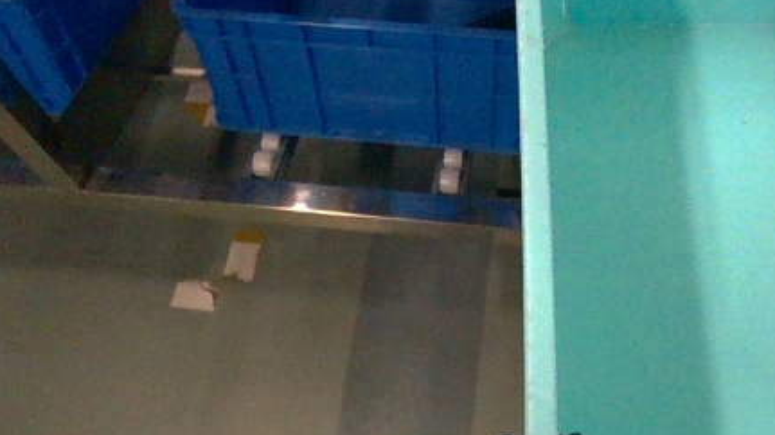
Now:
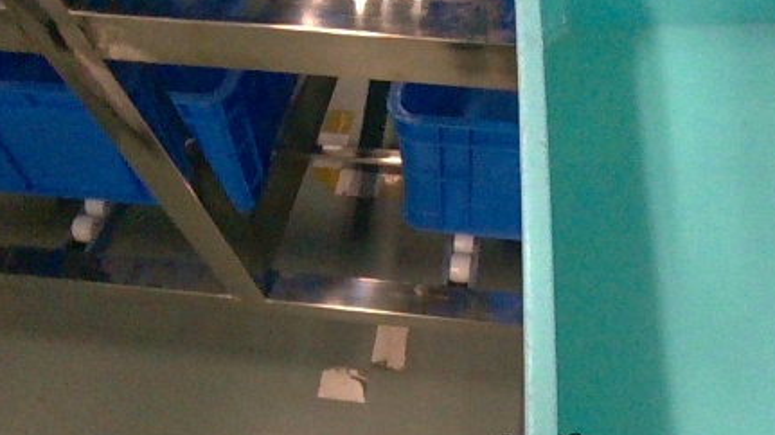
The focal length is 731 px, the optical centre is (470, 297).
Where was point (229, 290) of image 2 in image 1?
[54, 189]
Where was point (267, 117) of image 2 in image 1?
[62, 16]
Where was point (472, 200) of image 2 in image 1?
[250, 93]
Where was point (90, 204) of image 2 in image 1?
out of view
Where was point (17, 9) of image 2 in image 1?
out of view
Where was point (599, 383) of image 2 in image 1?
moved
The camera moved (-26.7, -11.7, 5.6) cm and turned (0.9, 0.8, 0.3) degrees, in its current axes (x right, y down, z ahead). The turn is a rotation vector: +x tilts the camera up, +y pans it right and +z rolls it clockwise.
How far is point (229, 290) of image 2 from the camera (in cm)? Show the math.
Same point in image 1: (54, 189)
Lens distortion: small
Corrected for the turn = (54, 189) rotated by (-0.9, -0.8, -0.3) degrees = (41, 202)
Disparity in x = 41 − 229 = -188 px
Pixels from centre = 41 − 470 = -429 px
Depth = (focal length × move right − pixels from centre × move ahead) ÷ disparity = (731 × (-26.7) − (-429) × 5.6) ÷ (-188) = (-19517.7 − (-2402.4)) ÷ (-188) = -17115.3 ÷ (-188) = 91.0 cm
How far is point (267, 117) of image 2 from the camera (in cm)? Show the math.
Same point in image 1: (62, 16)
Lens distortion: small
Corrected for the turn = (62, 16) rotated by (-0.9, -0.8, -0.3) degrees = (50, 29)
Disparity in x = 50 − 267 = -217 px
Pixels from centre = 50 − 470 = -420 px
Depth = (focal length × move right − pixels from centre × move ahead) ÷ disparity = (731 × (-26.7) − (-420) × 5.6) ÷ (-217) = (-19517.7 − (-2352)) ÷ (-217) = -17165.7 ÷ (-217) = 79.1 cm
